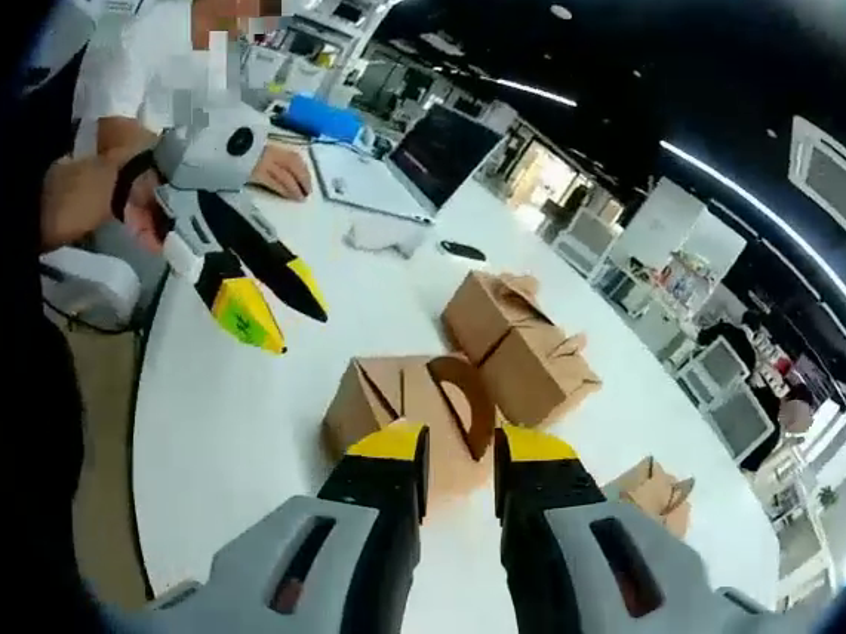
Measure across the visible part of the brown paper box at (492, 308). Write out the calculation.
True span ≈ 12.9 cm
Endpoints: (449, 333), (536, 283)
Span in pixels = √((536 − 449)² + (333 − 283)²) = 100 px
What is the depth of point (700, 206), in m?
3.690
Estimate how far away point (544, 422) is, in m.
0.300
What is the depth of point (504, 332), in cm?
33.8
